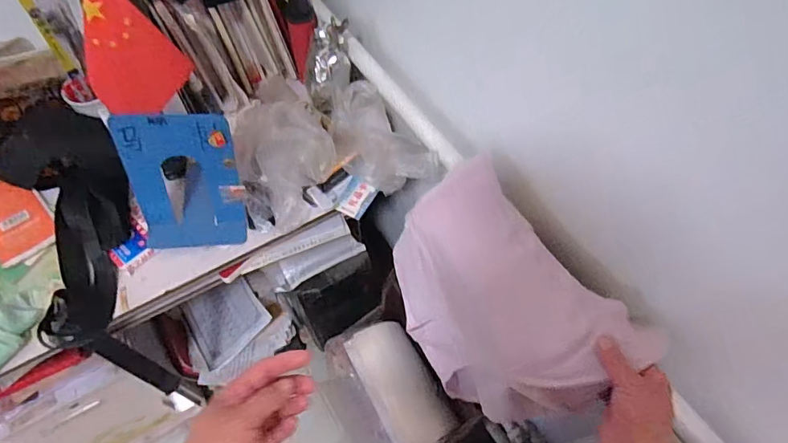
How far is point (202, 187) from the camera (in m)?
0.697
